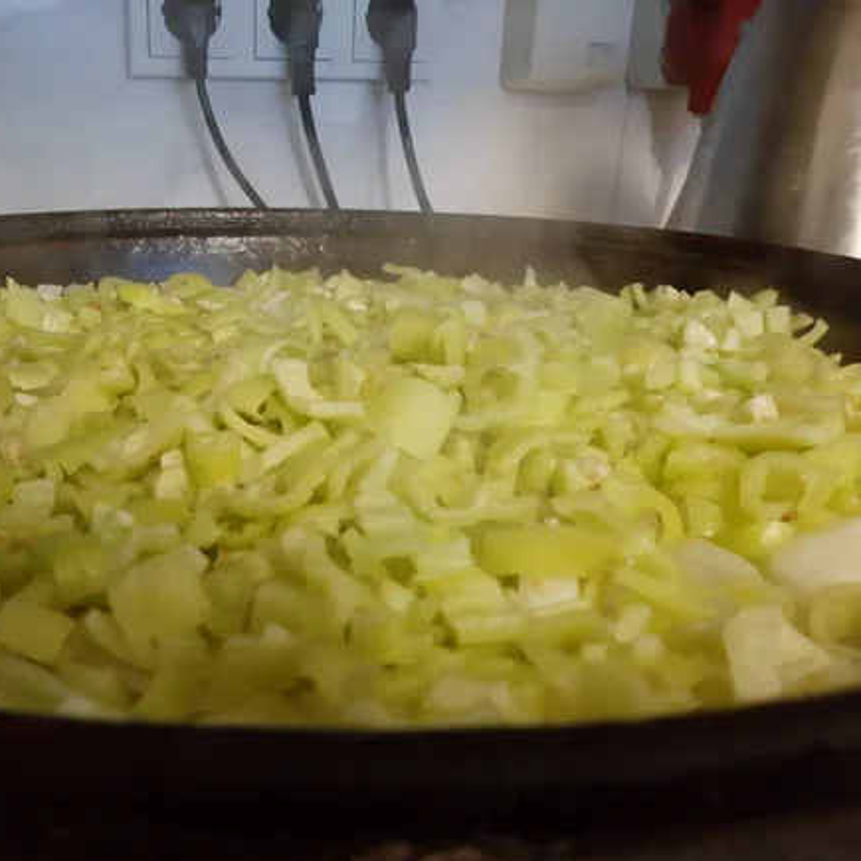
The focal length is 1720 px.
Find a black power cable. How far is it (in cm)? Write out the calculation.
Pixel: (410, 153)
Opposite edges: (396, 94), (426, 212)
Span in the image = √((426 − 396)² + (212 − 94)²) = 122 px
Real span ≈ 8.7 cm
Depth = focal length × real span / span in the image = 1720 × 8.7 / 122 = 122.7 cm
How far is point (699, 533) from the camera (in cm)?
82.0
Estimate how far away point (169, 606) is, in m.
0.744
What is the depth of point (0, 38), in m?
1.163
